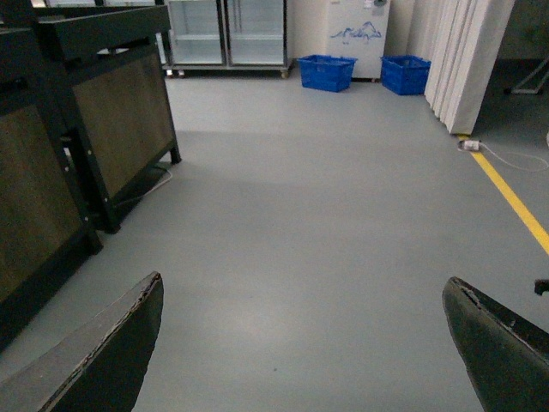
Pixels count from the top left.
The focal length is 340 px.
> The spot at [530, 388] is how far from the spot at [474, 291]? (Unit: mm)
25mm or so.
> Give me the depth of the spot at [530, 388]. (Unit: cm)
The spot at [530, 388] sits about 7.0cm away.
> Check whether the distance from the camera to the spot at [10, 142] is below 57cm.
Nope.
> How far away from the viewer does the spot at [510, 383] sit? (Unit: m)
Close to 0.075m.
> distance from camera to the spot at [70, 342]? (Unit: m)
I'd say 0.068m.
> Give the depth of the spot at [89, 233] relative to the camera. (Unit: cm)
117.0cm or so.
